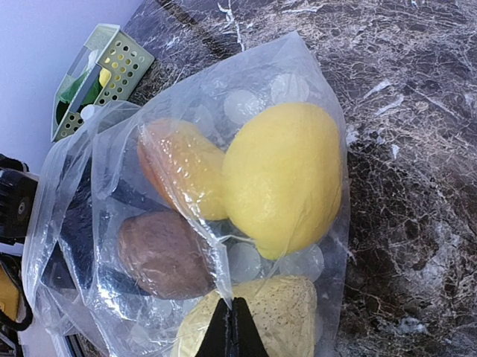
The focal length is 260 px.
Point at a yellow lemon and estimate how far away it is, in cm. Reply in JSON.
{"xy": [282, 166], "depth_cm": 11.3}
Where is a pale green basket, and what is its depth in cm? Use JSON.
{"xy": [121, 56], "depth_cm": 32.8}
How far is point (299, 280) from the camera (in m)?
0.11
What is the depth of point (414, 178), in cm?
12.0
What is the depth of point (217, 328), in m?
0.07
